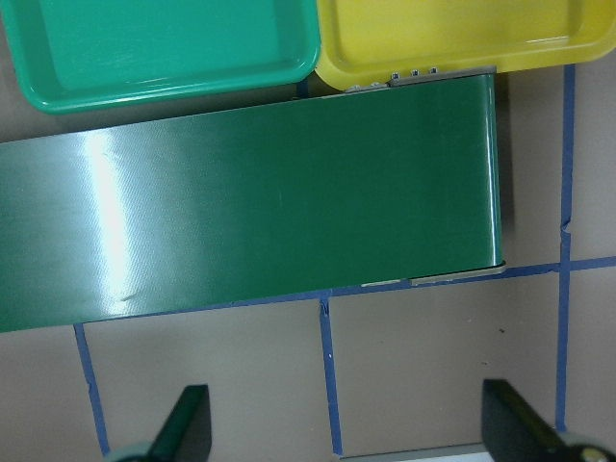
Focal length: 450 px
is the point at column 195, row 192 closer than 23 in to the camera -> Yes.
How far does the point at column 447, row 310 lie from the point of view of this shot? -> 17.5 in.
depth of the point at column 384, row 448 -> 19.0 in.
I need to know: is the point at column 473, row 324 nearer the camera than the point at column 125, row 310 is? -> No.
